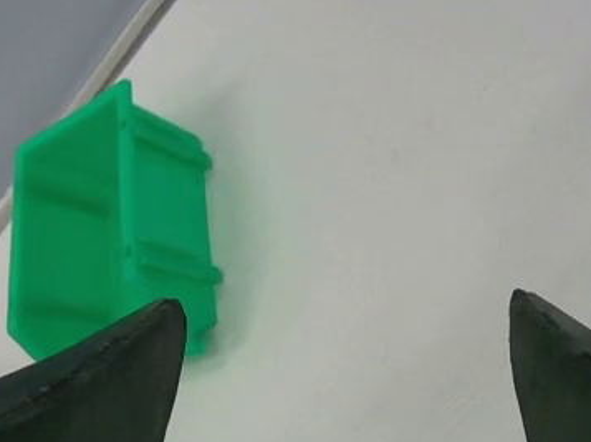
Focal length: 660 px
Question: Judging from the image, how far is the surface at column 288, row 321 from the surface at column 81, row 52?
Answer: 34.9 cm

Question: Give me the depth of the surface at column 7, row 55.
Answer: 58.0 cm

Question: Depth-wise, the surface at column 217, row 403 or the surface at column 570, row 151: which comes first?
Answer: the surface at column 570, row 151

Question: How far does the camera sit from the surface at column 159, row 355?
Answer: 13.4 cm

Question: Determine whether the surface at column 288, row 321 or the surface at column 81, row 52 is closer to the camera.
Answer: the surface at column 288, row 321

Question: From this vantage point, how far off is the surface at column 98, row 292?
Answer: 49.7 cm

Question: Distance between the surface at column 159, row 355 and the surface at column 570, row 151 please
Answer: 26.0 cm

